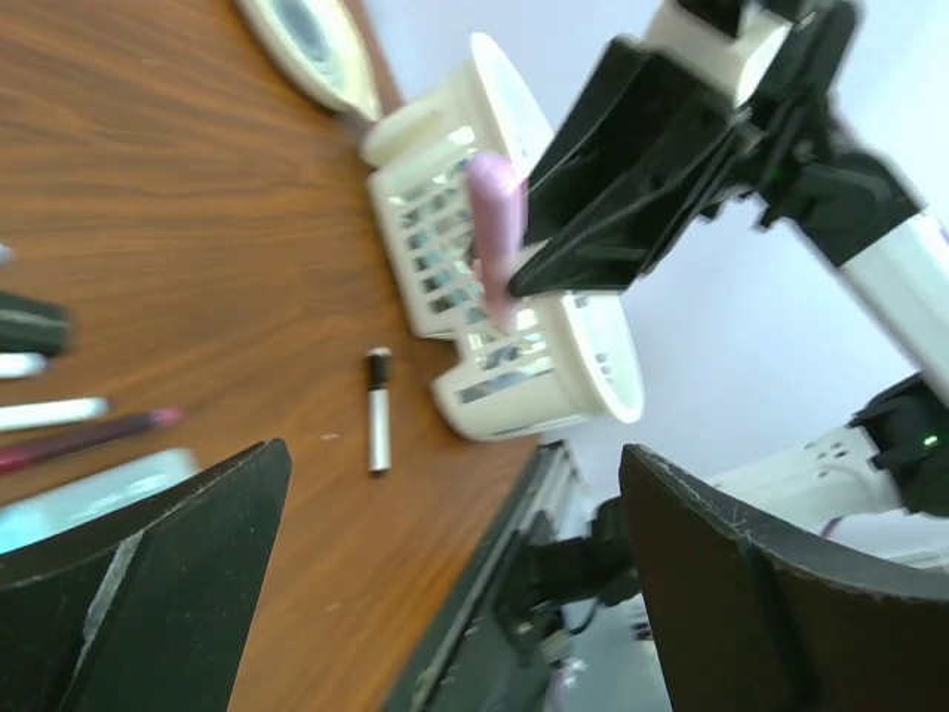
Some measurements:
The purple pen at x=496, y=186 lies ahead of the gripper tips, along the gripper axis, by 4.2 in.
The sideways correction needed to align the end effector with the purple pen is 0.5 in to the right.
